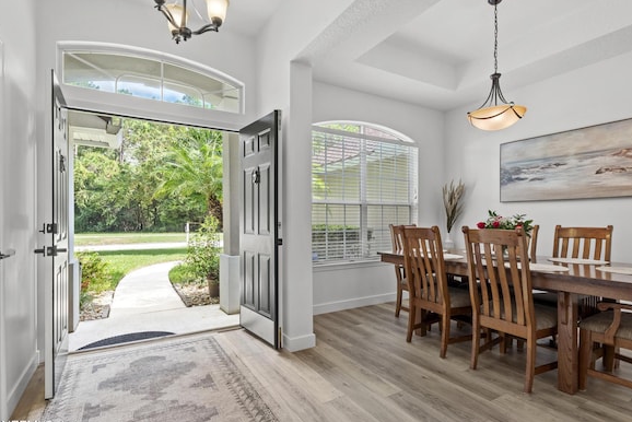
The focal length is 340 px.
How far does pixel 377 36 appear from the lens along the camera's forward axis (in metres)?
2.95

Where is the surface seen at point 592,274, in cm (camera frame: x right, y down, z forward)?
(179, 42, 223)

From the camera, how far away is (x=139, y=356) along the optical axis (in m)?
2.78

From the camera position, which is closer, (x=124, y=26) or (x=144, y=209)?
(x=124, y=26)

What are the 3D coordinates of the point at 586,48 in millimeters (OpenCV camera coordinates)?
(2663, -1600, 3396)

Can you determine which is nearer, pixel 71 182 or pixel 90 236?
pixel 71 182

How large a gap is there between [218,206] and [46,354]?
4.45 m

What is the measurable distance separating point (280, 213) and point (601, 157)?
347 cm

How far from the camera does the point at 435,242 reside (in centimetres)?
278

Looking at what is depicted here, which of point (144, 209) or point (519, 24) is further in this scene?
point (144, 209)

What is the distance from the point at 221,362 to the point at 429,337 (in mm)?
1980

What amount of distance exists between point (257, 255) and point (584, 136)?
150 inches

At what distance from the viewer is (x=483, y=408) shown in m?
2.07

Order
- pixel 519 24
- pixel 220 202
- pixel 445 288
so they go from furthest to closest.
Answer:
pixel 220 202 > pixel 519 24 > pixel 445 288

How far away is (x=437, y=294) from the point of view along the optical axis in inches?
119

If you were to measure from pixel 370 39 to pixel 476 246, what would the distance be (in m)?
1.99

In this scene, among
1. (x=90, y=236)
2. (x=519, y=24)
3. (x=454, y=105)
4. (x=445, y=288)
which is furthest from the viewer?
(x=90, y=236)

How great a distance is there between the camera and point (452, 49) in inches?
160

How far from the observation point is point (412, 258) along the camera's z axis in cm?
310

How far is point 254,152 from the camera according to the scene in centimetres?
335

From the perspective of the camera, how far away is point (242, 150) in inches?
140

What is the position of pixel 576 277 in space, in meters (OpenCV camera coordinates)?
(1.64, 0.42, 2.15)

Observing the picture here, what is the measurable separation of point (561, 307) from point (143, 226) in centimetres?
1095
